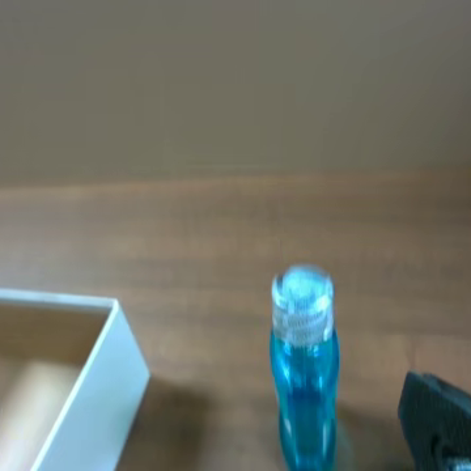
* **the bottle near (304, 335) left or right of hand:** right
* **the bottle near (304, 335) approach depth from the fingertips:** 0.101 metres
